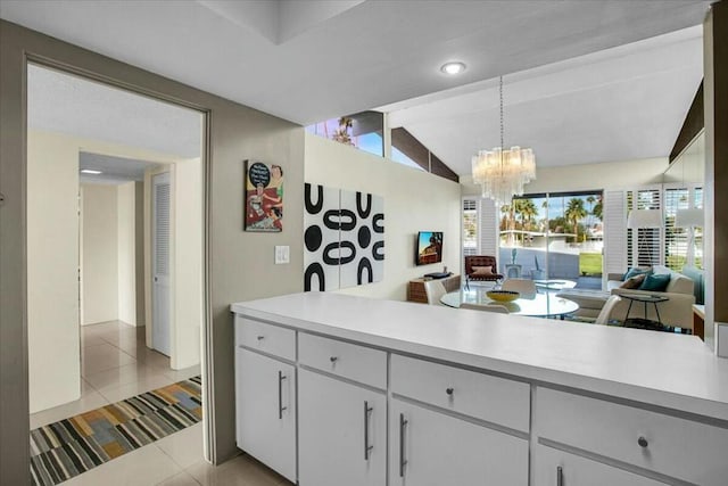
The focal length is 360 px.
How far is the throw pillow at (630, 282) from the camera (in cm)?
476.6
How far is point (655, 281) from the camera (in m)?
4.367
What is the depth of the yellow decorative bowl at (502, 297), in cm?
333.8
